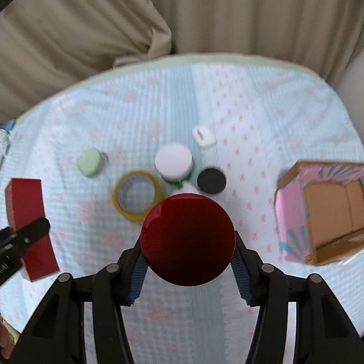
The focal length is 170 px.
Order the red-lidded jar at (188, 241) and the surface at (233, 302) by distance to the camera: which is closest? Use a full sentence.
=> When the red-lidded jar at (188, 241) and the surface at (233, 302) are compared by distance to the camera, the closer is the red-lidded jar at (188, 241).
Order the surface at (306, 137) and the open pink box at (334, 210) by distance to the camera: which is closest? Use a full sentence.
=> When the surface at (306, 137) and the open pink box at (334, 210) are compared by distance to the camera, the closer is the open pink box at (334, 210).
Order the surface at (60, 150) and the surface at (92, 57) by distance to the camera: which is closest? Use a full sentence.
=> When the surface at (60, 150) and the surface at (92, 57) are compared by distance to the camera, the closer is the surface at (60, 150).
Order the surface at (302, 102) and the surface at (228, 186) by distance to the camera: which is closest? Use a full sentence.
=> When the surface at (302, 102) and the surface at (228, 186) are compared by distance to the camera, the closer is the surface at (228, 186).
Can you tell how far the surface at (287, 116) is from the camera? Use a full sentence.
=> From the viewpoint of this photo, the surface at (287, 116) is 37.0 centimetres away.
